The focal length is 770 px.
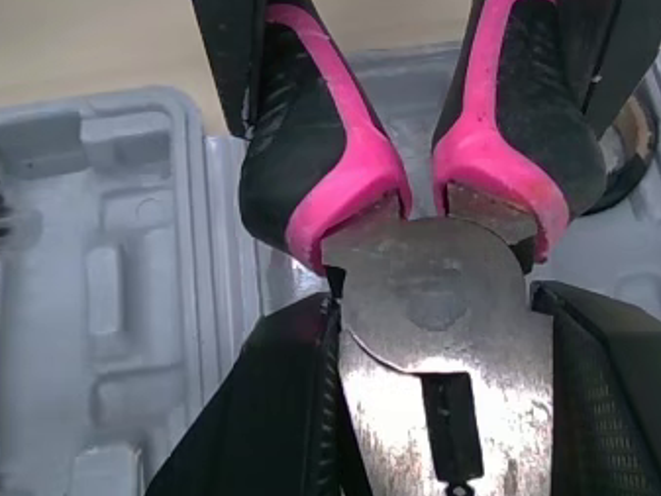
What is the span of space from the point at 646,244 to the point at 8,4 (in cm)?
21.5

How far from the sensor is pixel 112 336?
0.201 metres

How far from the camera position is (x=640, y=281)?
19.5 centimetres

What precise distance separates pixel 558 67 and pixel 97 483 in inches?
5.47

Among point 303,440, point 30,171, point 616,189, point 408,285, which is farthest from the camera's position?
point 30,171

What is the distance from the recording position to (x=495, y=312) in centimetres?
8.4

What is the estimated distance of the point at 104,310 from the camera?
0.204 meters

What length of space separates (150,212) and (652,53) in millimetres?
147

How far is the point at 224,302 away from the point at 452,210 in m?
0.110

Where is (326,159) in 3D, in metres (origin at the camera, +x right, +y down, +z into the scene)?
(0.000, -0.011, 0.099)

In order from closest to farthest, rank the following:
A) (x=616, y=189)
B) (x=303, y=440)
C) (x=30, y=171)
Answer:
(x=303, y=440) → (x=616, y=189) → (x=30, y=171)

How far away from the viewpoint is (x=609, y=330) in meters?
0.074

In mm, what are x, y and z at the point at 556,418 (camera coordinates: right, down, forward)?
(23, 17, 78)

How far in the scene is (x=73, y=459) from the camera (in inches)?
7.23

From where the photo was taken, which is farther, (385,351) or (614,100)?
(614,100)

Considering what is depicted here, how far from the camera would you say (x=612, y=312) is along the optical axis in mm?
80

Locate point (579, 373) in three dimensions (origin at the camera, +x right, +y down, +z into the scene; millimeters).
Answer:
(25, 13, 78)

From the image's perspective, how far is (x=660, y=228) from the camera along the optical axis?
19.9 centimetres

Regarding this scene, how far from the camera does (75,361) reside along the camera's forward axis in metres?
0.200

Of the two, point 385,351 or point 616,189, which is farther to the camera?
point 616,189

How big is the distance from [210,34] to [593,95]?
0.051m

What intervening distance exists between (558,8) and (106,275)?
139 mm

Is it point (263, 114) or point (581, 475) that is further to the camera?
point (263, 114)
